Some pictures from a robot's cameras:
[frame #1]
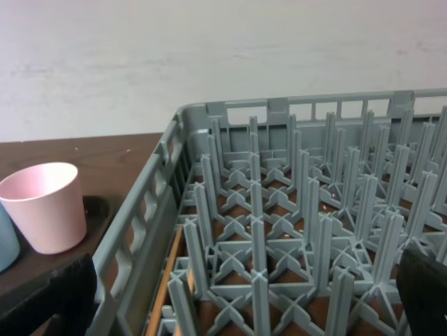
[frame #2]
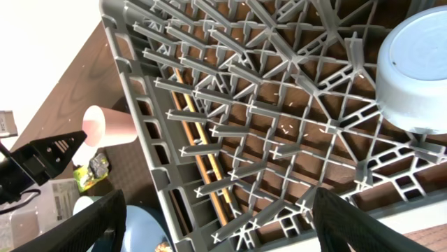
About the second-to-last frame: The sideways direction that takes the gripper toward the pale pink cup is left.
